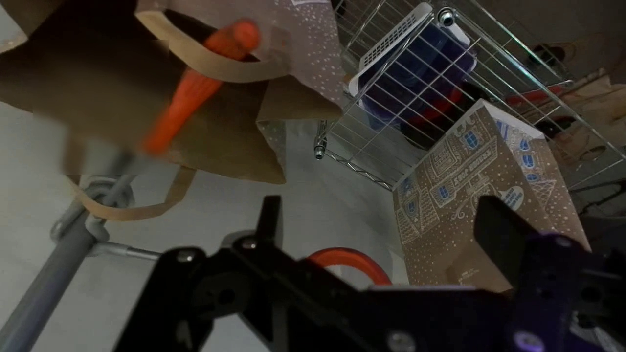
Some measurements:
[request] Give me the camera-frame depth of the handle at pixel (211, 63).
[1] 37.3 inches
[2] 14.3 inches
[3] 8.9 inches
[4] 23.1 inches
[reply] [3]
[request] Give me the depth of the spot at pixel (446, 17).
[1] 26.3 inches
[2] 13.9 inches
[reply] [1]
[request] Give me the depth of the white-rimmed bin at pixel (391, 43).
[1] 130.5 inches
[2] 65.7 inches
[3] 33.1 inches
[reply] [3]
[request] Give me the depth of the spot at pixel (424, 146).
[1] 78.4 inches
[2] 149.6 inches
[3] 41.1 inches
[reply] [3]
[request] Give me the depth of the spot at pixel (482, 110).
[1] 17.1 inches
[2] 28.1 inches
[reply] [2]
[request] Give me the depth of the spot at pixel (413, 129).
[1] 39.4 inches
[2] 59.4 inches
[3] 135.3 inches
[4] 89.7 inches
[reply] [1]
